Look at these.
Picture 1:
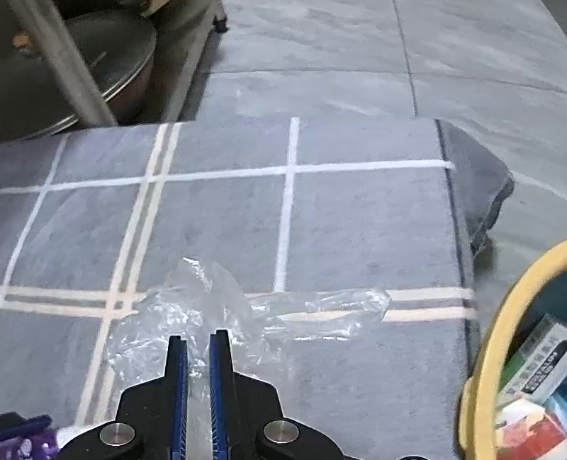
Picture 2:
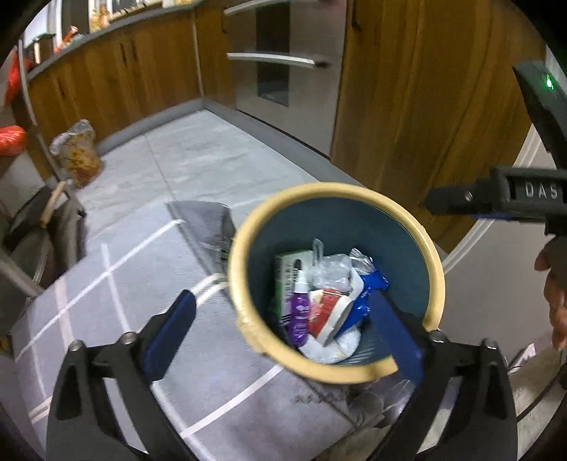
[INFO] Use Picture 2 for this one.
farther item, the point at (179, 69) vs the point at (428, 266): the point at (179, 69)
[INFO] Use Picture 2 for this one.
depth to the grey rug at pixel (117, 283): 237 millimeters
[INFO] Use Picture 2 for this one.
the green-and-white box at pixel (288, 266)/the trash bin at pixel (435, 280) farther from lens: the green-and-white box
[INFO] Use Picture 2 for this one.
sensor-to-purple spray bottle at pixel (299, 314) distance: 335 millimeters
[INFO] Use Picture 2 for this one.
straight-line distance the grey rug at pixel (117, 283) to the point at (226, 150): 769 millimeters
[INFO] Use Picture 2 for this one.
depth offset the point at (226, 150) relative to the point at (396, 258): 574 millimeters
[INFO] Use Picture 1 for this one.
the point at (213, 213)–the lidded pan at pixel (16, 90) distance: 408 millimeters
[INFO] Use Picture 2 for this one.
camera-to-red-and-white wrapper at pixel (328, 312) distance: 330 millimeters
